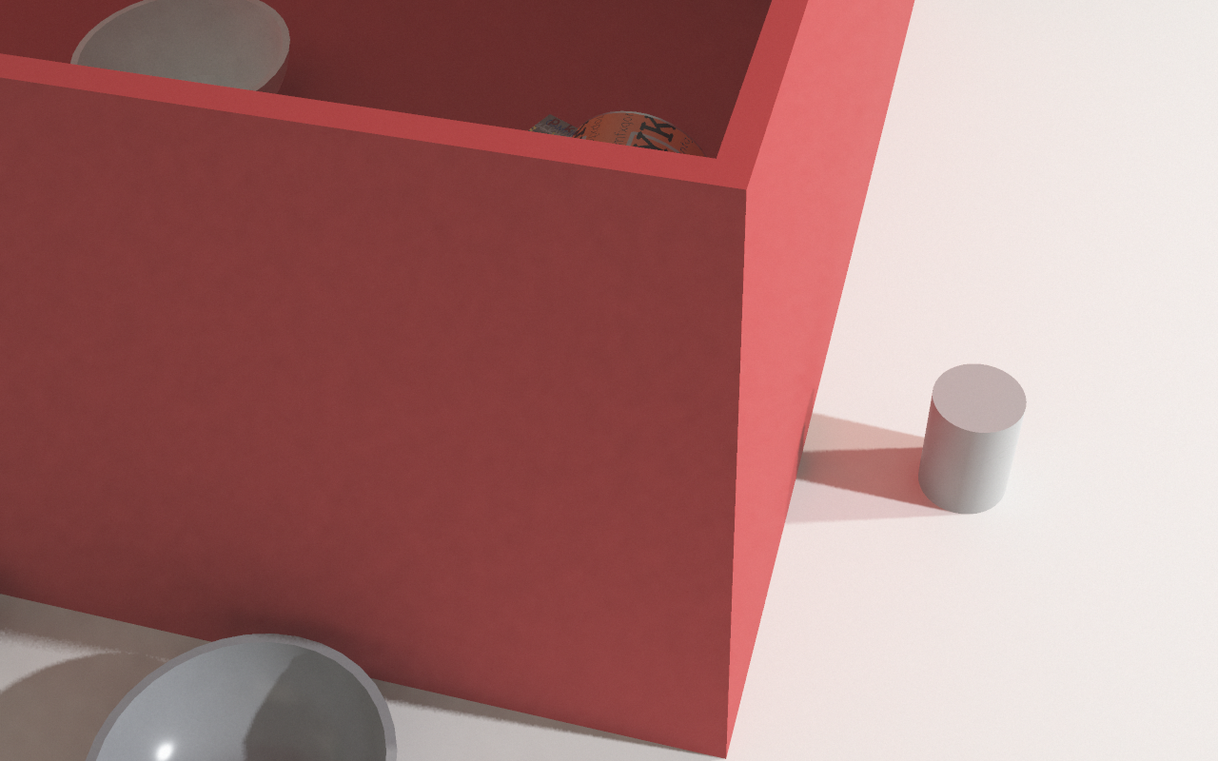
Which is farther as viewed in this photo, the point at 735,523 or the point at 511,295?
the point at 735,523

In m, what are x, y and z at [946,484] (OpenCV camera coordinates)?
(0.110, 0.034, 0.507)

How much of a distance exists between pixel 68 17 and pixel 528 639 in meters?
0.435

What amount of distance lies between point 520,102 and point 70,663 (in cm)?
30.3

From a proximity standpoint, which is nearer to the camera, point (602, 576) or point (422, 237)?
point (422, 237)

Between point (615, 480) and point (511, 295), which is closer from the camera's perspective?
point (511, 295)

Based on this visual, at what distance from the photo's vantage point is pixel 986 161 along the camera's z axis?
0.633 meters

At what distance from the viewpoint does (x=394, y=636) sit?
0.458 metres

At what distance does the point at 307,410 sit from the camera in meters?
0.386

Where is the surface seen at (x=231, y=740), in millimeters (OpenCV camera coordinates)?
(-112, 107, 463)

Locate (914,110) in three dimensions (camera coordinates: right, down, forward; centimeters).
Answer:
(12.9, -11.4, 65.7)

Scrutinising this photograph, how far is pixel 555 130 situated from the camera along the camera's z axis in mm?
611

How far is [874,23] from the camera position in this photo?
517 mm

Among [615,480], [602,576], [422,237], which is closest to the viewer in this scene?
[422,237]

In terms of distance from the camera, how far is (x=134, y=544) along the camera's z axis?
460mm

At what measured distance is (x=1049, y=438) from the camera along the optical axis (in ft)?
1.756

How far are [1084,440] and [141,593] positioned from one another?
0.315m

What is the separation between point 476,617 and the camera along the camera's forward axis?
438mm

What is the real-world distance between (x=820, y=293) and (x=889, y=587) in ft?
0.315

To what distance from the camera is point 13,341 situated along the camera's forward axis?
0.399 m

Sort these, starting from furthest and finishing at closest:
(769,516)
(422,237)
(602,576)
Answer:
(769,516) → (602,576) → (422,237)

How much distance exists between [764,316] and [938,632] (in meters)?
0.170

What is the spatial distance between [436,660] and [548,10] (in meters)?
0.354
